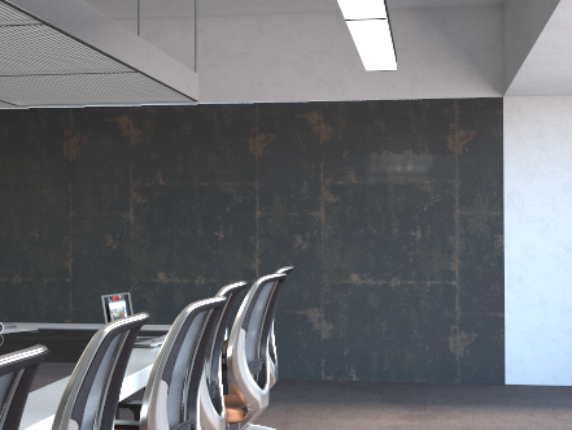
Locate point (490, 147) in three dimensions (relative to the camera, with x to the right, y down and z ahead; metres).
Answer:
(1.81, -0.60, 10.39)

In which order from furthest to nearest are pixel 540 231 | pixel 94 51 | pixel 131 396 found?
pixel 540 231
pixel 131 396
pixel 94 51

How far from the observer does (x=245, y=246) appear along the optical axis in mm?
10646

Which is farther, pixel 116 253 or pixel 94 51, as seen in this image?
pixel 116 253

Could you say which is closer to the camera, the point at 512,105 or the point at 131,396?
the point at 131,396

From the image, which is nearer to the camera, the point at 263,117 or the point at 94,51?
the point at 94,51

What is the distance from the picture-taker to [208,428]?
16.8 ft

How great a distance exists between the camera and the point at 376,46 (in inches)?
264

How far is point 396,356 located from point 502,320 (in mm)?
990

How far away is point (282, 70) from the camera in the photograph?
10.6 meters

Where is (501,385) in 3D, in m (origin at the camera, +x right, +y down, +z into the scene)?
(1.88, 1.49, 10.29)

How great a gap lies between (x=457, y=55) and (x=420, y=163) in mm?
1014

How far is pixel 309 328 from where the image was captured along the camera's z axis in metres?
10.6

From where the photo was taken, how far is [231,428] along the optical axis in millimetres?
6139

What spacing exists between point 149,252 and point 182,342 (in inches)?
268

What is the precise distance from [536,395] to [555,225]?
1559 millimetres

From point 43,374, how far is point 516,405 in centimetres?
499

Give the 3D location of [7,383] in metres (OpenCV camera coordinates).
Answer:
(-0.64, 0.39, 2.59)

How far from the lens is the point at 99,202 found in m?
10.8

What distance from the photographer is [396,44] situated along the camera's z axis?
1049cm

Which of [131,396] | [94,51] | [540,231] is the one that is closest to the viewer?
[94,51]

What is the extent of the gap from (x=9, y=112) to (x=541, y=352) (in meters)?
5.40

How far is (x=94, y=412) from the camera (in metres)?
3.57
